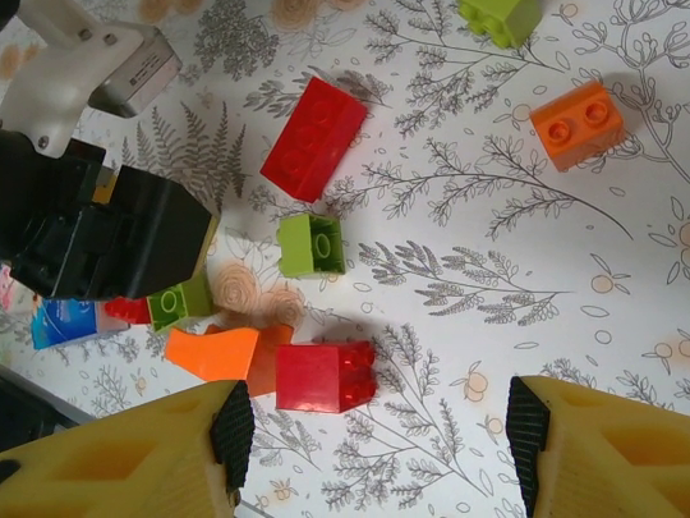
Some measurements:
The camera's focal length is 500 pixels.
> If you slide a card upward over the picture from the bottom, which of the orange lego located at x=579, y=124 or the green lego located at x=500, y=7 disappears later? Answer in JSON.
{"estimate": "the green lego"}
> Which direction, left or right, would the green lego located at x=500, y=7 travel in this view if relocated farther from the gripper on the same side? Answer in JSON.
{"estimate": "right"}
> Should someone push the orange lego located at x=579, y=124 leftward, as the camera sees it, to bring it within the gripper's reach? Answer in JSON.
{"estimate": "yes"}
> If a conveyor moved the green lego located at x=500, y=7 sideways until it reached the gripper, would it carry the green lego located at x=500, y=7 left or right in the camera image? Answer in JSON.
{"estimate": "left"}
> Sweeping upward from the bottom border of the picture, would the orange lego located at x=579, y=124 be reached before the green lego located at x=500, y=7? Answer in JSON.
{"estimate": "yes"}
